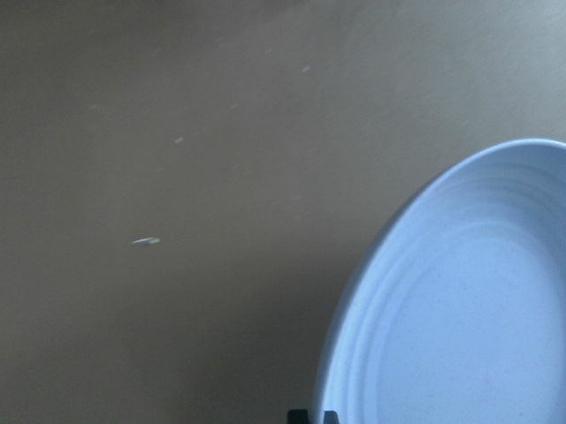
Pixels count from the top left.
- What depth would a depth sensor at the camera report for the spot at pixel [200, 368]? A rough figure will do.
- 21 cm.
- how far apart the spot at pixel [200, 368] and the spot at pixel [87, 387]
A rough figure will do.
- 5 cm.
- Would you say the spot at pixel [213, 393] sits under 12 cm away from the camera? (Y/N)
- N.
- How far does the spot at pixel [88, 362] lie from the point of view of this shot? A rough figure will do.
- 19 cm.
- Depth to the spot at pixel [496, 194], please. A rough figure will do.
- 19 cm.
